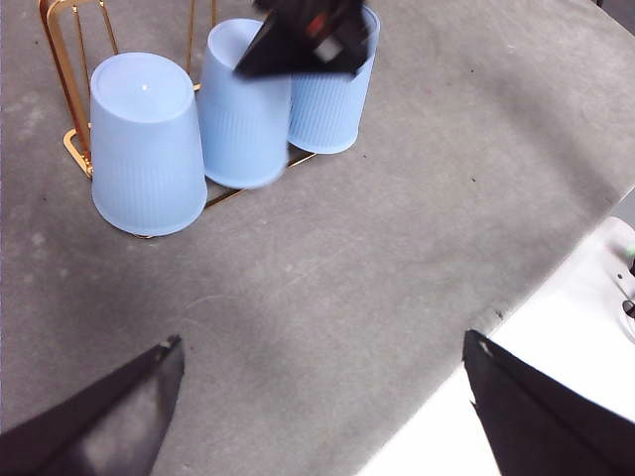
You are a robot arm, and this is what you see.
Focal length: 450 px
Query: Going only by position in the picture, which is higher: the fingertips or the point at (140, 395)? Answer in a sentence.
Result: In the picture, the fingertips appear higher than the point at (140, 395).
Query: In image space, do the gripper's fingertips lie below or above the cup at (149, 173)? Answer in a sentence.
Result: The gripper's fingertips appear below the cup at (149, 173) in the shot.
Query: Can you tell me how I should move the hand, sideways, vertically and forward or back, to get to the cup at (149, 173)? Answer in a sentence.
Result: Along the gripper's own axes, the cup at (149, 173) is offset from the fingertips by 11.0cm to the left, 1.1cm up and 17.3cm forward.
